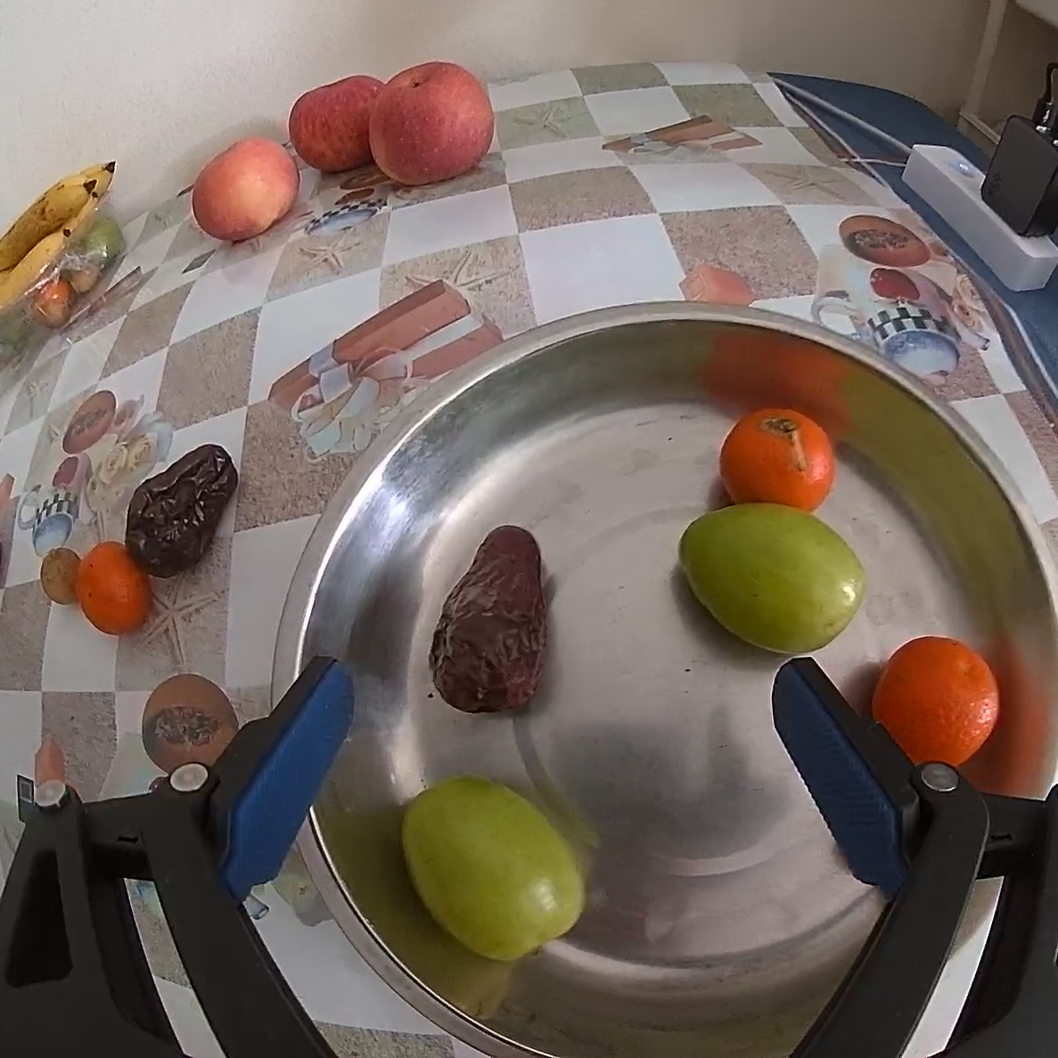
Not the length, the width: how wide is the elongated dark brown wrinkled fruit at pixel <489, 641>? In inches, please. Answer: 1.1
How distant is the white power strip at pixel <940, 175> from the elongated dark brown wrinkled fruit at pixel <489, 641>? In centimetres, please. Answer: 36.5
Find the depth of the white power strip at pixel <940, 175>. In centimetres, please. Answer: 23.0
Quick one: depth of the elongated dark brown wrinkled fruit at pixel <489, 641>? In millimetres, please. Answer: 131
